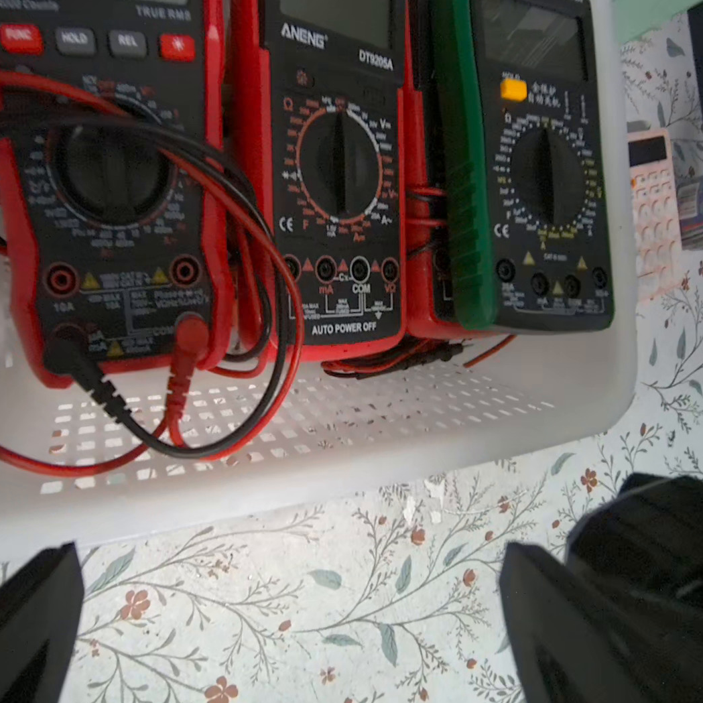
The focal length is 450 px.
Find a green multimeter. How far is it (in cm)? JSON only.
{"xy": [510, 22], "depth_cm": 22.1}
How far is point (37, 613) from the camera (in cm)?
8.3
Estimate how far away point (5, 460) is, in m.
0.133
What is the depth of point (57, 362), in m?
0.141
